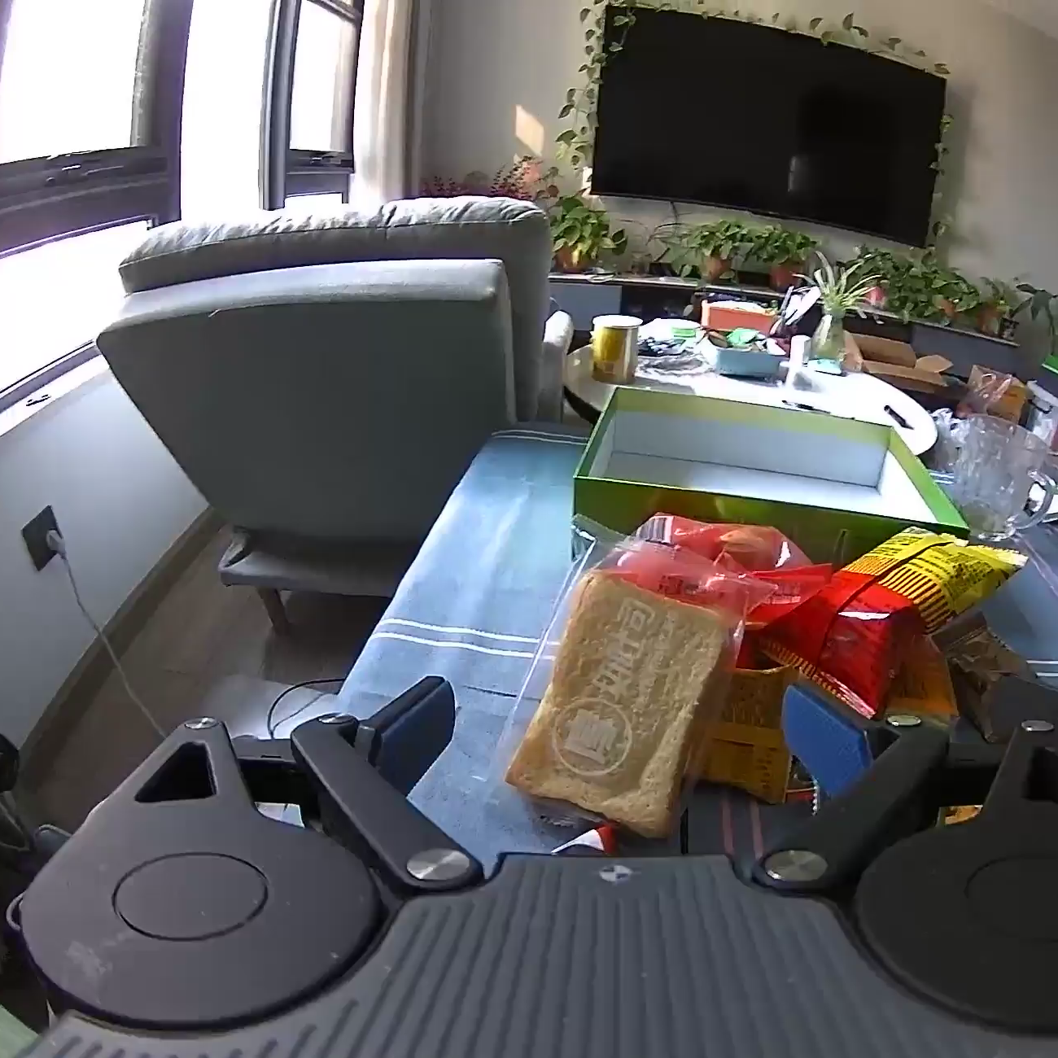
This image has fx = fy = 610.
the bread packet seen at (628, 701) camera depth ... 26 centimetres
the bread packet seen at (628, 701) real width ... 8 centimetres
